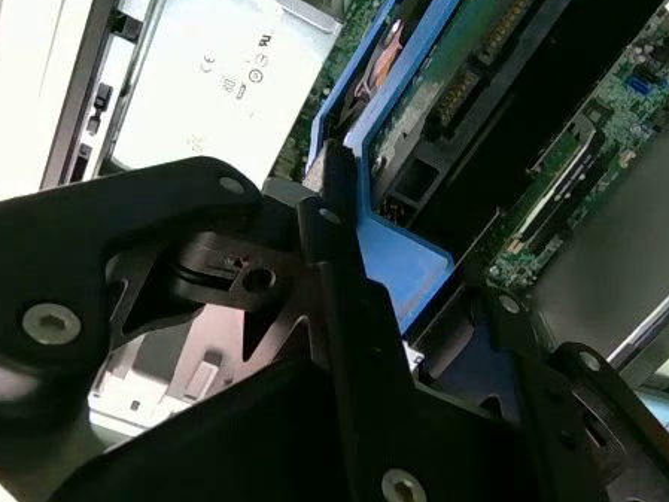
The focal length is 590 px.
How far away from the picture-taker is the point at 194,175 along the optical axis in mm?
108

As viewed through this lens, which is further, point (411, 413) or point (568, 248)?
point (568, 248)

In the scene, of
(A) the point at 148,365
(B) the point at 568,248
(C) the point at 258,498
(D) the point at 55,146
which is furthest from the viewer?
(B) the point at 568,248

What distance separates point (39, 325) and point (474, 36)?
0.343 feet

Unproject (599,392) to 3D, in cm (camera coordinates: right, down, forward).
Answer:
(5.2, 2.8, 11.5)

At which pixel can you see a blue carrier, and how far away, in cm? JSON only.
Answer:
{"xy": [410, 268], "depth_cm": 12.9}

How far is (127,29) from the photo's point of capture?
262 mm

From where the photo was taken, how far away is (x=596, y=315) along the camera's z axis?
15.69 inches

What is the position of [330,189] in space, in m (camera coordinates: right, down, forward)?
(-0.001, -0.014, 0.135)

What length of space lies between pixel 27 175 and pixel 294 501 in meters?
0.281

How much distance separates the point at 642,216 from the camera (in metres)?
0.403

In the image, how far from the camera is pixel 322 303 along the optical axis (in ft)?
0.302

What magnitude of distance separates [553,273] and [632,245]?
9.1cm

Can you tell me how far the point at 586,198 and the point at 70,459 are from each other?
0.461 meters

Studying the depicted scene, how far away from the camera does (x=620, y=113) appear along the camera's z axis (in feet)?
1.400

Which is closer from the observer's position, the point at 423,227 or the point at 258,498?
the point at 258,498

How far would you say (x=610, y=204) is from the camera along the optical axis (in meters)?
0.450

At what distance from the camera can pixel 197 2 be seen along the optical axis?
0.263m
